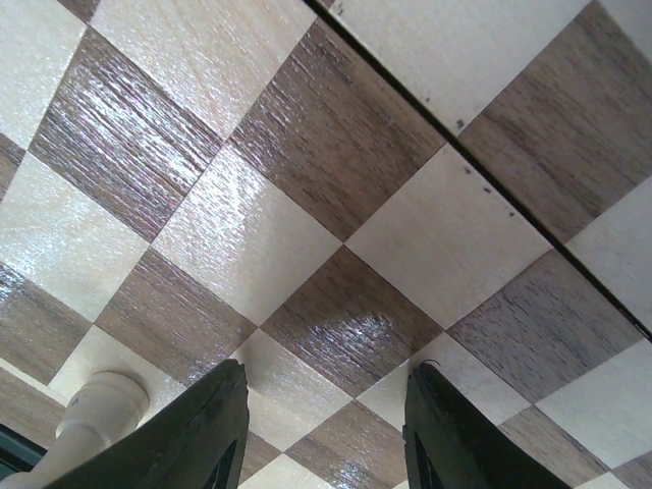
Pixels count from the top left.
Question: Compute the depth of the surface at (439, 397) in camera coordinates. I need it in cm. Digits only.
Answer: 7.2

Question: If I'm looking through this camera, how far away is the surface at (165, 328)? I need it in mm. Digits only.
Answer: 97

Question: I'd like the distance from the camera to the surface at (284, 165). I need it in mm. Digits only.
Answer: 77

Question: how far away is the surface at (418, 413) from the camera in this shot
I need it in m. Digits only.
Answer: 0.083

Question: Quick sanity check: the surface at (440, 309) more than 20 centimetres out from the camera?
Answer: no

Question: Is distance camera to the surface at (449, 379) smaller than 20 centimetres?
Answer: yes

